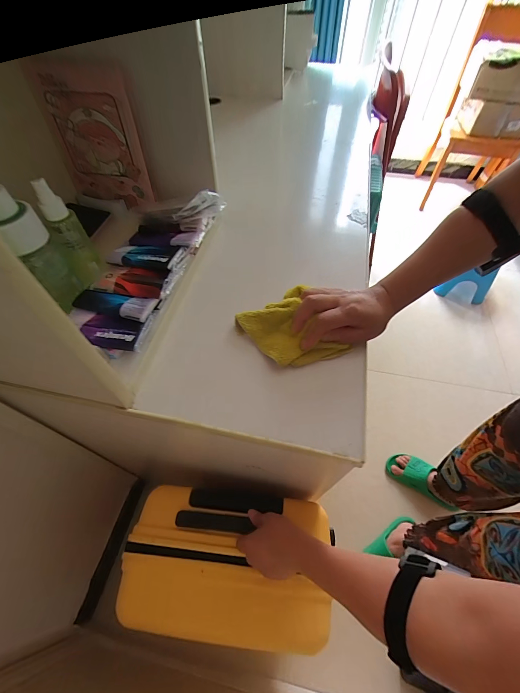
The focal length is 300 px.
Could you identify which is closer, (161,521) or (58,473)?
(161,521)

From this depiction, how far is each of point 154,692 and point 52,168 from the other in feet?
3.373

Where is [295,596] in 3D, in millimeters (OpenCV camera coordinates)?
(57, 396, 470)

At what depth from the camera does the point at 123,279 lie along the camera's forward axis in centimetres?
41.3

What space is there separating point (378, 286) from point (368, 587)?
0.356 m

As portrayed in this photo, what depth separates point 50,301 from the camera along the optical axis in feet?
0.747

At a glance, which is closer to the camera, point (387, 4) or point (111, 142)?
point (111, 142)

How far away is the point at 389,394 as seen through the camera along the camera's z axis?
1272 millimetres

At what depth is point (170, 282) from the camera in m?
0.424

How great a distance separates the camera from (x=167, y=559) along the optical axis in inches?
19.18

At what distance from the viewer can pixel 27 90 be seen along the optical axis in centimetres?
42.4

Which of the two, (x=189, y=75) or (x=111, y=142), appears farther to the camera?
(x=111, y=142)

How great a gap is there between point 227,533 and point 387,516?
778 mm

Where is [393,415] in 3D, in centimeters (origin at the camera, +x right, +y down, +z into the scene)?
(54.6, 28.2, 121.4)

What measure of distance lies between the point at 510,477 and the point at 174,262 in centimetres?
82.0

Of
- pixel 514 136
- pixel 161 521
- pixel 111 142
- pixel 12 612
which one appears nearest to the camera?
pixel 111 142

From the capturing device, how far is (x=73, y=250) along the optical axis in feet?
1.307

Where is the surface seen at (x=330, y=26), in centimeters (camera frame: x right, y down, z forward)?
(37.6, -169.7, 156.9)

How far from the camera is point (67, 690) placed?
1.771 ft

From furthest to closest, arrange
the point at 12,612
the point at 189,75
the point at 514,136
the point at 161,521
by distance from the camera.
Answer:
the point at 514,136 → the point at 12,612 → the point at 161,521 → the point at 189,75

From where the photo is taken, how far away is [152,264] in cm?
43.2

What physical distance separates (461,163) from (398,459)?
221.2cm

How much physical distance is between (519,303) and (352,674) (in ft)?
5.505
